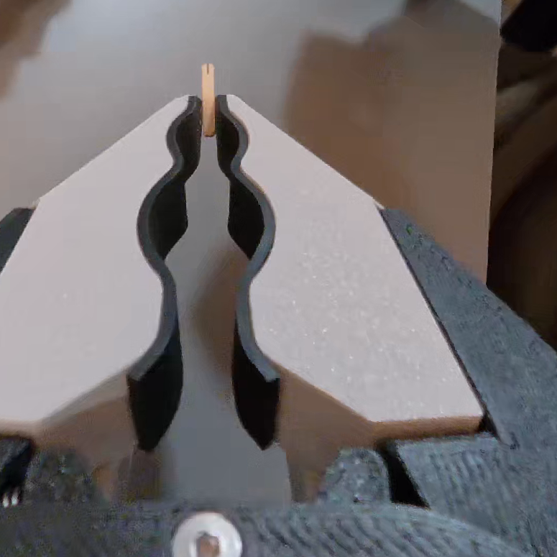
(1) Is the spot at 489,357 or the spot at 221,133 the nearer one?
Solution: the spot at 489,357
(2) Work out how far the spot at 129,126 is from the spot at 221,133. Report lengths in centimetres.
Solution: 8 centimetres
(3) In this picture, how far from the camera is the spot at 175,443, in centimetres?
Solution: 17 centimetres
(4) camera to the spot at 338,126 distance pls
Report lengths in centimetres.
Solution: 22 centimetres
